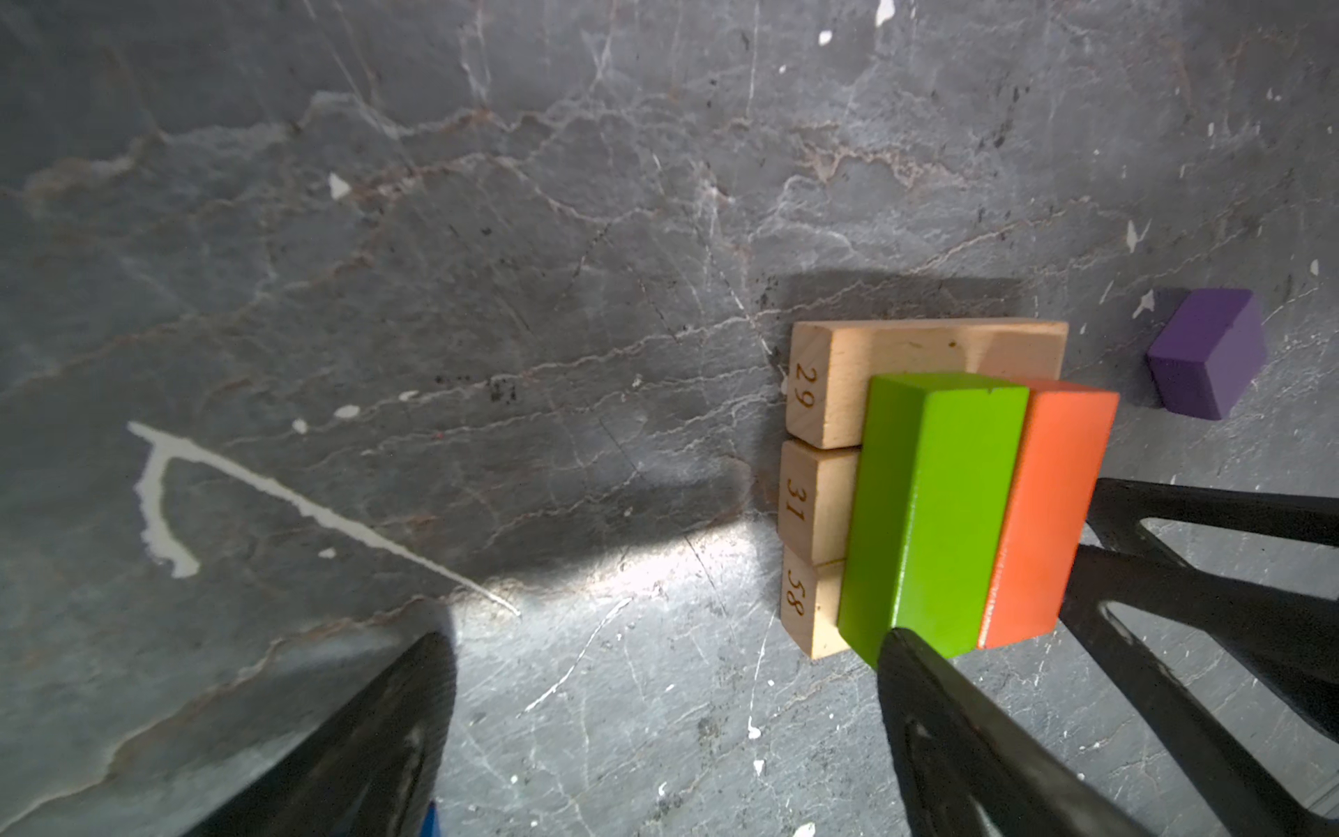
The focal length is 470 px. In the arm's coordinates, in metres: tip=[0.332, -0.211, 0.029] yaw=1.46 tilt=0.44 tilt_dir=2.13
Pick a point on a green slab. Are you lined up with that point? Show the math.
Green slab: at (935, 508)
Where the gripper would land: (638, 610)
Offset right in the picture ≈ 0.054 m
Offset up in the picture ≈ 0.028 m
Picture right, in the arm's axes = (cos(yaw), sin(yaw)) = (cos(1.46), sin(1.46)) = (0.111, 0.994)
Picture up, in the arm's axes = (-sin(yaw), cos(yaw)) = (-0.994, 0.111)
Move = offset right * picture right + offset up * picture up = 0.054 * (0.111, 0.994) + 0.028 * (-0.994, 0.111) = (-0.022, 0.057) m
New position = tip + move = (0.332, -0.211) + (-0.022, 0.057) = (0.310, -0.154) m
Distance to move = sqrt((-0.022)^2 + 0.057^2) = 0.061 m
Lined up (within 0.02 m)? 0.061 >= 0.02, so no
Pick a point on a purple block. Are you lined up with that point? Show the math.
Purple block: at (1207, 351)
Where the gripper would land: (638, 610)
Offset right in the picture ≈ 0.182 m
Offset up in the picture ≈ 0.051 m
Picture right, in the arm's axes = (cos(yaw), sin(yaw)) = (cos(1.46), sin(1.46)) = (0.111, 0.994)
Picture up, in the arm's axes = (-sin(yaw), cos(yaw)) = (-0.994, 0.111)
Move = offset right * picture right + offset up * picture up = 0.182 * (0.111, 0.994) + 0.051 * (-0.994, 0.111) = (-0.030, 0.187) m
New position = tip + move = (0.332, -0.211) + (-0.030, 0.187) = (0.302, -0.024) m
Distance to move = sqrt((-0.030)^2 + 0.187^2) = 0.189 m
Lined up (within 0.02 m)? 0.189 >= 0.02, so no
